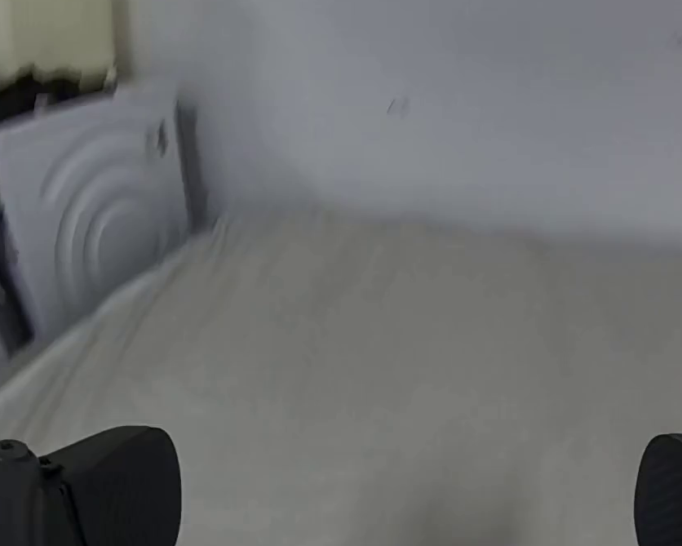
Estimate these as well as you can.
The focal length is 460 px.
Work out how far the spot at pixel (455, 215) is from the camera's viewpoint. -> The spot at pixel (455, 215) sits 1156 mm from the camera.
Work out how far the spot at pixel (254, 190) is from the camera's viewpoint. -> The spot at pixel (254, 190) sits 1392 mm from the camera.
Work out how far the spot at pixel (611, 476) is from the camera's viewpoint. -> The spot at pixel (611, 476) sits 430 mm from the camera.
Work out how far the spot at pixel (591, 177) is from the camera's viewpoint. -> The spot at pixel (591, 177) sits 967 mm from the camera.
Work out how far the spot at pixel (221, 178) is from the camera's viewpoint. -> The spot at pixel (221, 178) sits 1423 mm from the camera.
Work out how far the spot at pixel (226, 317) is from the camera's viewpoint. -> The spot at pixel (226, 317) sits 774 mm from the camera.
